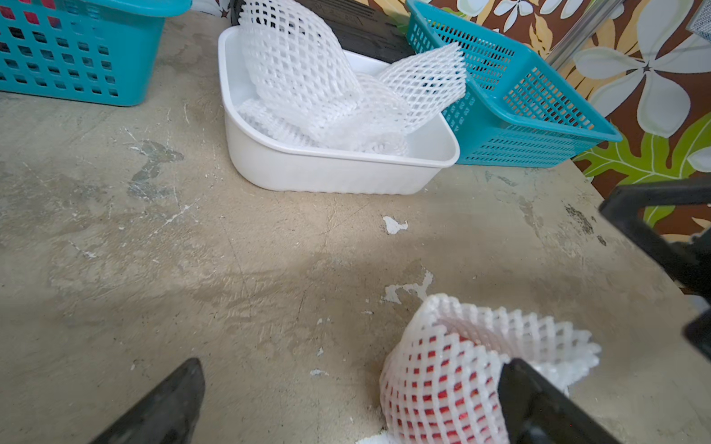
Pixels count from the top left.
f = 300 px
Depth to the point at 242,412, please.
Depth: 7.2 in.
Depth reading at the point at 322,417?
Close to 7.8 in.
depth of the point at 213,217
Approximately 9.4 in.
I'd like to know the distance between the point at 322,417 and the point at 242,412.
~2.0 in
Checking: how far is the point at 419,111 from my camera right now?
Estimated at 12.9 in.
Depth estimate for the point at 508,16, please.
I'd say 23.2 in.
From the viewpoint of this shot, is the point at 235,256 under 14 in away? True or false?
true
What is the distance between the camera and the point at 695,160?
Its depth is about 21.3 in.
